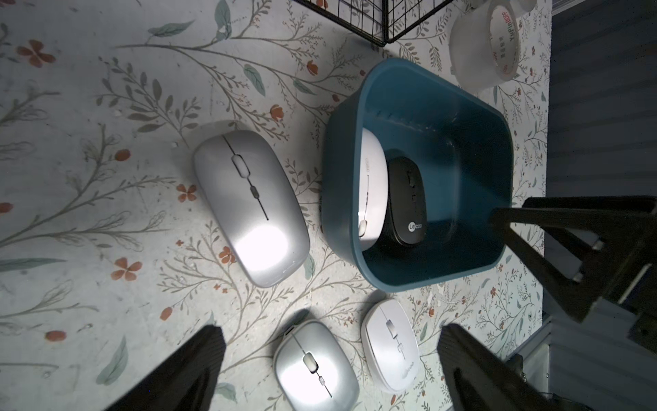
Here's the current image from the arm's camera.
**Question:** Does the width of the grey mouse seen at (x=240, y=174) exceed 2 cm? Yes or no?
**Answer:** Yes

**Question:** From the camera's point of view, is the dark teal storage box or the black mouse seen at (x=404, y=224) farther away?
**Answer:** The dark teal storage box

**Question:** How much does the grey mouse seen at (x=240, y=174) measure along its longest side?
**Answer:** 10.7 cm

